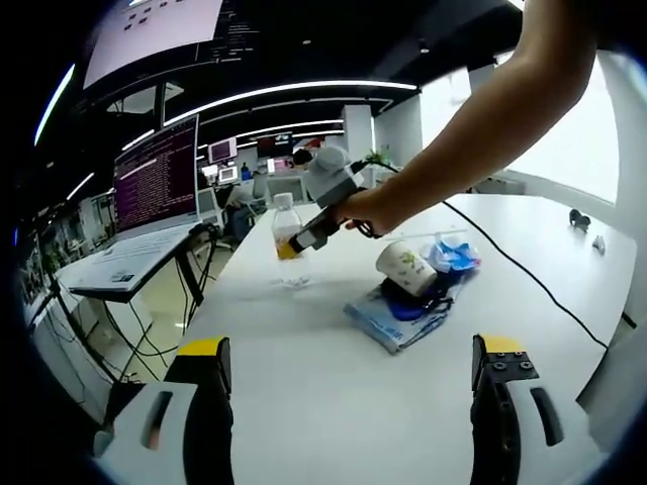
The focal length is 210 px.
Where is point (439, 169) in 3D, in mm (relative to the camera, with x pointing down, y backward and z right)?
(-95, -223, 112)

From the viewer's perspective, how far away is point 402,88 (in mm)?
3833

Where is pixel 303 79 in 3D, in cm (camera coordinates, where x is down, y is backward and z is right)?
(-336.8, -319.3, -79.8)

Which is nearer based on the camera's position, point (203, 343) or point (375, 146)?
point (203, 343)

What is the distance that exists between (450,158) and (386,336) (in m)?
0.237

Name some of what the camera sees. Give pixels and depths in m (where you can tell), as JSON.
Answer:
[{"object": "white paper cup", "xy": [406, 268], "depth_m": 0.315}, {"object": "open laptop", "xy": [142, 217]}, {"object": "blue pouch", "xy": [399, 313], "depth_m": 0.304}, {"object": "black cable", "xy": [528, 272]}, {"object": "crumpled blue-and-clear wrapper", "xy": [452, 255]}]

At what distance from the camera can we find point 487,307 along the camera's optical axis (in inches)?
11.61

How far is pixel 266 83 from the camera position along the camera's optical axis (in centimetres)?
305.8

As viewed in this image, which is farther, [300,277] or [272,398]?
[300,277]

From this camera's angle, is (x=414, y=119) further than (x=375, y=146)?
No

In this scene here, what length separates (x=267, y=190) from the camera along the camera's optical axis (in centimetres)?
213.2

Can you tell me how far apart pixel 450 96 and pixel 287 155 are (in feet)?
10.307

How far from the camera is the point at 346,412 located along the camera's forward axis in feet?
0.580

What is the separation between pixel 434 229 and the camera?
0.647 m

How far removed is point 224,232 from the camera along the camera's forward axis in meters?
2.561

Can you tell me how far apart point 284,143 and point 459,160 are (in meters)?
3.400

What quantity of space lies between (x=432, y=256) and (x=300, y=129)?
250.67 inches

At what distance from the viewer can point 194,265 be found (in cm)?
230.6
